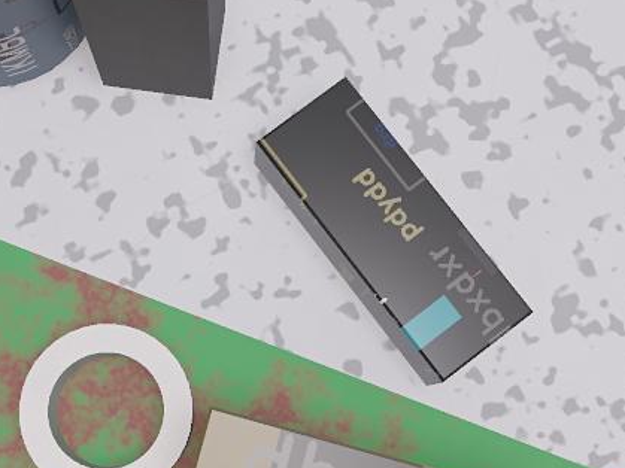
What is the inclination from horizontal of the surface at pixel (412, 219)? 0°
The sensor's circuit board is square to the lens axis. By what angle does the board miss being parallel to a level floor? 10°
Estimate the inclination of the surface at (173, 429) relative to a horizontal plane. 0°
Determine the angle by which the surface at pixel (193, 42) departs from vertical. 0°
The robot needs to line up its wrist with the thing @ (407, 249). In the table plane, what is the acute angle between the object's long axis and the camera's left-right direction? 52°
